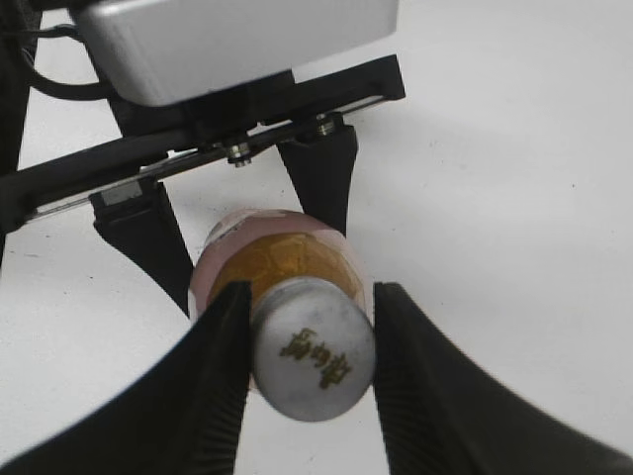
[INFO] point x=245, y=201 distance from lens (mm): 331
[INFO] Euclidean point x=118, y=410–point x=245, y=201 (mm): 264
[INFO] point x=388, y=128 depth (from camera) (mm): 359
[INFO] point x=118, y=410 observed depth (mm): 71
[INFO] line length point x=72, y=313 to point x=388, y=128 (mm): 247
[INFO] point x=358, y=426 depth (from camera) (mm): 355
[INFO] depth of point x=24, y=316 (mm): 301
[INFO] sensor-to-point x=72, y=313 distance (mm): 307
